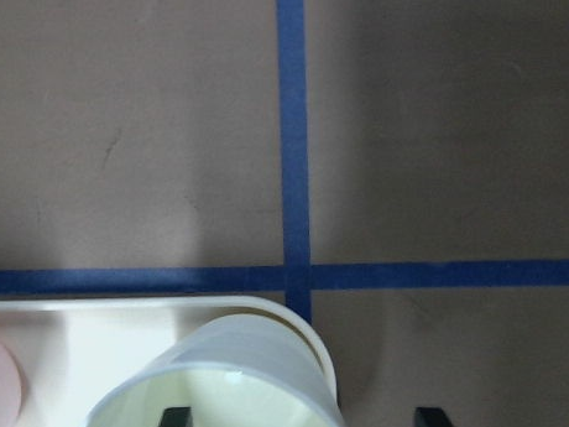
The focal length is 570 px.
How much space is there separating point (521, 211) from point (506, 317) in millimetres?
40

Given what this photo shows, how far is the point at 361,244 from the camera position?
216mm

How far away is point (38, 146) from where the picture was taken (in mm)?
217

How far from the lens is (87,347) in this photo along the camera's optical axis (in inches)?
8.71

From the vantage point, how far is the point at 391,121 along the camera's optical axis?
211mm

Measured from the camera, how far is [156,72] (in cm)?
21.2

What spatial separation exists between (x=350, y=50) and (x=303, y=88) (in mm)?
21

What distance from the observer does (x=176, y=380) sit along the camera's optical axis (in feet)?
0.719

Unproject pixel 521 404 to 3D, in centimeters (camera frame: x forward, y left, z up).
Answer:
(22.0, -9.0, -7.3)

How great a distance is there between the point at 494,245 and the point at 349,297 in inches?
2.23

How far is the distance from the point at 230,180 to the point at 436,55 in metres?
0.086

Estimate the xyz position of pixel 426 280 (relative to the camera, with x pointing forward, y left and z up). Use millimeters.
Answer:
(217, -53, -25)

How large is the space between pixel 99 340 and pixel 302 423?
3.36 inches

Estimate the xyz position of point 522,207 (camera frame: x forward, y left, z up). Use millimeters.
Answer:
(213, -87, 2)

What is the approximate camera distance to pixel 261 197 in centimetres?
21.5

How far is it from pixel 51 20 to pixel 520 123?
0.175 meters

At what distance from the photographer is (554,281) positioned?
0.705ft

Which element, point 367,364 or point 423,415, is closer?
point 423,415

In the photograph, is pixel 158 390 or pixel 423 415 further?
pixel 158 390

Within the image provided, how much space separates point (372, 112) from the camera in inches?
8.31
